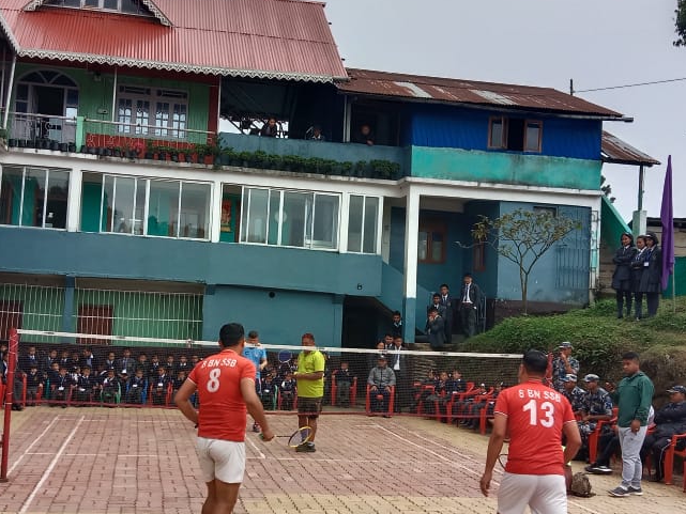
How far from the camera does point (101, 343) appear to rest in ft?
84.2

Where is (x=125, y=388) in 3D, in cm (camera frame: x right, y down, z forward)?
(-493, 299, 2108)

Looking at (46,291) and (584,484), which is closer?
(584,484)

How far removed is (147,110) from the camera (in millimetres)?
29345

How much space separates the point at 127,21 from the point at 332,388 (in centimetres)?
1493

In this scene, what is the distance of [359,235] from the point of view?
28802 millimetres

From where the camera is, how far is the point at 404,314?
93.9 ft

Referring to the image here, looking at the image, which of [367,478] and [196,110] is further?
[196,110]

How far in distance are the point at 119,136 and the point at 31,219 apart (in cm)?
354

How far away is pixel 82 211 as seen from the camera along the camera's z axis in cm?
2847

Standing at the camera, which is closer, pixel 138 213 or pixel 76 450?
pixel 76 450

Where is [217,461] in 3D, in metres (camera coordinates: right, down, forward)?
(-0.97, 1.59, 7.22)

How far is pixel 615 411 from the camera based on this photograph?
16.5m

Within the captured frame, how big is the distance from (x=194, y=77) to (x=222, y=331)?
74.5 ft

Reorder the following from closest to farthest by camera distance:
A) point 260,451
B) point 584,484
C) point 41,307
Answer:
point 584,484, point 260,451, point 41,307

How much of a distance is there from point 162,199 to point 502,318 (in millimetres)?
10926

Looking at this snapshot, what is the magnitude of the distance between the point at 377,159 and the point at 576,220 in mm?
6514

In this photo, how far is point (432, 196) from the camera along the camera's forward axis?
2925 cm

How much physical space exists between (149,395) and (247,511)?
11.7 meters

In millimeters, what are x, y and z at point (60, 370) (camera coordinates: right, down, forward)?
(-6430, 2580, 21078)

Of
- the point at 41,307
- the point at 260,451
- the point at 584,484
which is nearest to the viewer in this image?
the point at 584,484

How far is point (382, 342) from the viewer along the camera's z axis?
84.8 feet

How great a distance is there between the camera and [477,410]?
20568 millimetres
